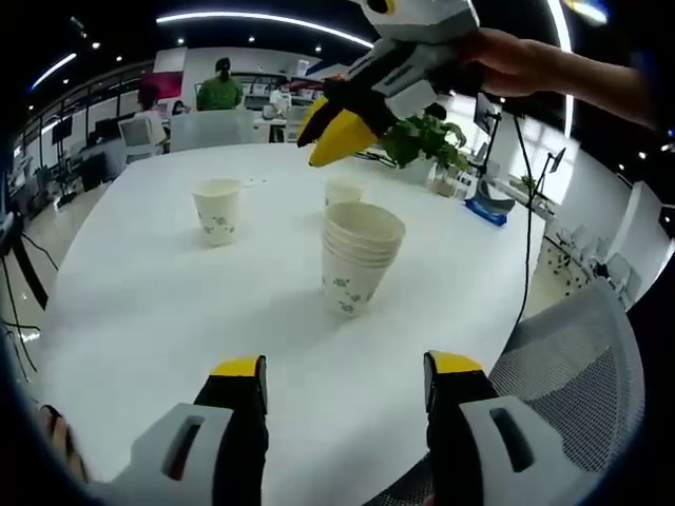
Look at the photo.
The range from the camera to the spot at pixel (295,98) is 433.3 centimetres.
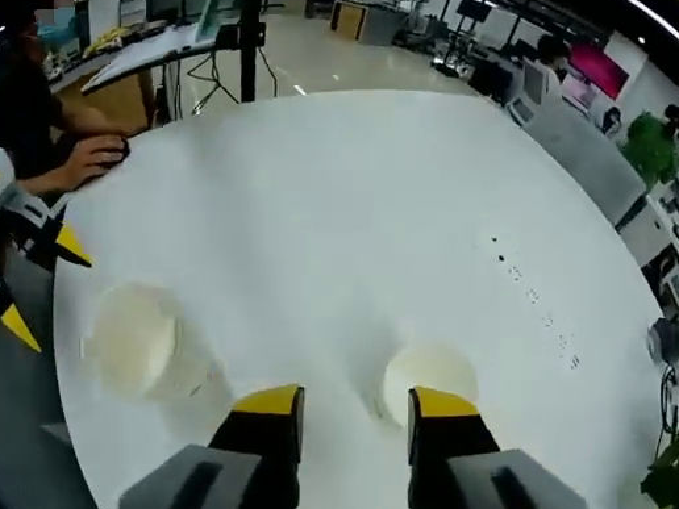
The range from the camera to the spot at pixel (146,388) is 11.9 centimetres.
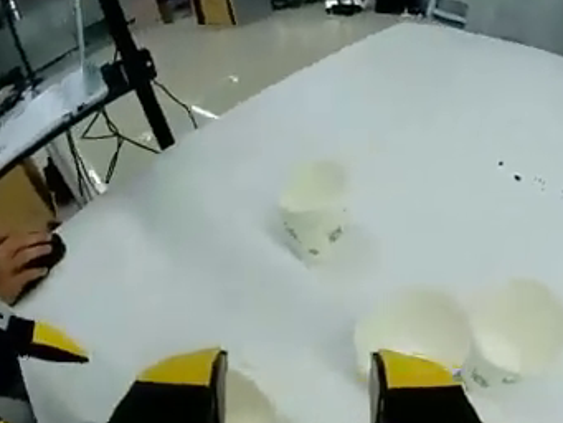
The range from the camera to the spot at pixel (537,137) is 41.8 centimetres.
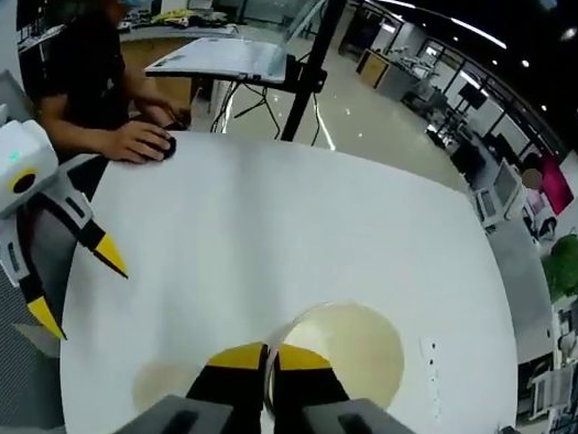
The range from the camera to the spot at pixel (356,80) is 364.5 centimetres.
